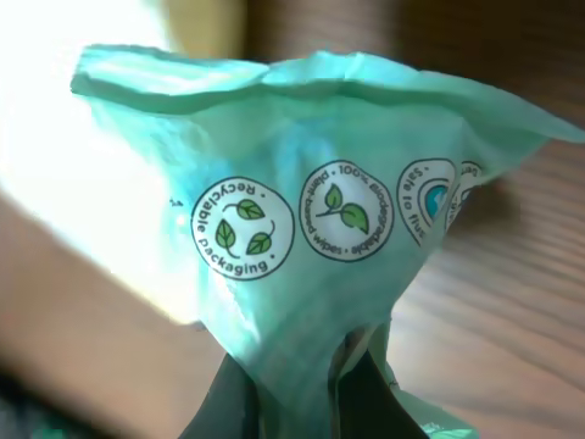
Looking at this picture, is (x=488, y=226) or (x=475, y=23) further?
(x=488, y=226)

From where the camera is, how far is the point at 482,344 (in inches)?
6.00

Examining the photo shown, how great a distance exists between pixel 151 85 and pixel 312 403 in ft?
0.25

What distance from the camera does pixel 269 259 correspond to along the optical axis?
7.0 centimetres

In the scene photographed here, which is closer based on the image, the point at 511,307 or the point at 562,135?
the point at 562,135

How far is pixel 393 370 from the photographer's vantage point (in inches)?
6.79

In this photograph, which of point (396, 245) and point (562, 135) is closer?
point (396, 245)

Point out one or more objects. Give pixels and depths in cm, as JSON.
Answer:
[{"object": "pouch", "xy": [322, 209], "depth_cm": 7.1}]

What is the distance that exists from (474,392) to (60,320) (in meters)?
0.24

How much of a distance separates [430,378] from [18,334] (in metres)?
0.28

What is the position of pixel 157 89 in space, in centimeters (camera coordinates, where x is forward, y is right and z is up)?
(9.0, -3.1, 3.0)

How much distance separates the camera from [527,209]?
4.94 inches

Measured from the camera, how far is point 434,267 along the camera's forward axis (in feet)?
0.48

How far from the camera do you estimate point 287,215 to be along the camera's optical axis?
0.234ft

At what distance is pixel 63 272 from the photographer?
22.6 centimetres

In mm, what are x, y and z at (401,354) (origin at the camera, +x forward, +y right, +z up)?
(167, 46, -57)

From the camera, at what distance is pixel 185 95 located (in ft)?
0.29
